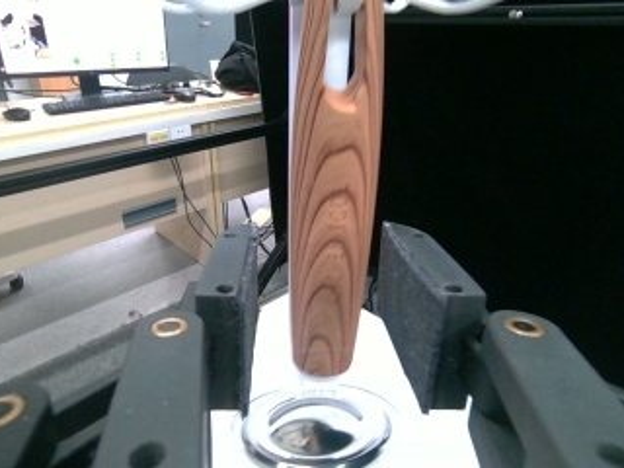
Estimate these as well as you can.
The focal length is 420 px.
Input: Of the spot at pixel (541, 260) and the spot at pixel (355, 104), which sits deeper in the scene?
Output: the spot at pixel (541, 260)
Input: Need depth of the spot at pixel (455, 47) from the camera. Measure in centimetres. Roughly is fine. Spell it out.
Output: one hundred eleven centimetres
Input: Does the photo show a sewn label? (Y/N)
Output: N
